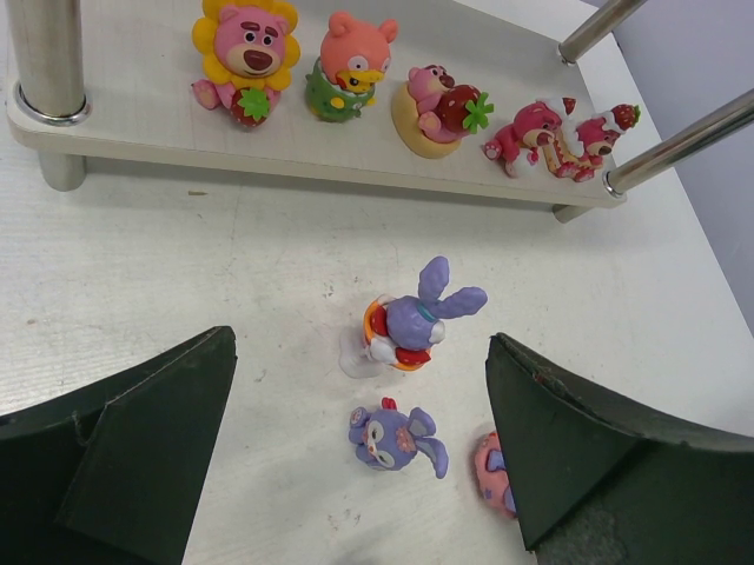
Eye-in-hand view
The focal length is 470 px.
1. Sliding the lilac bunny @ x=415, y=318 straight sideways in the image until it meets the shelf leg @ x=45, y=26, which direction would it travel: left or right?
Left
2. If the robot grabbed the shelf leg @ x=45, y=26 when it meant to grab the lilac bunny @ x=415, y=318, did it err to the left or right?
Left
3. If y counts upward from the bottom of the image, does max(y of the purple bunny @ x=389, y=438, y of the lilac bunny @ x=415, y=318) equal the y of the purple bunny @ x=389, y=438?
No
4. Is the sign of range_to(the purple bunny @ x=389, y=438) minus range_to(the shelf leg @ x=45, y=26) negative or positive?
Positive
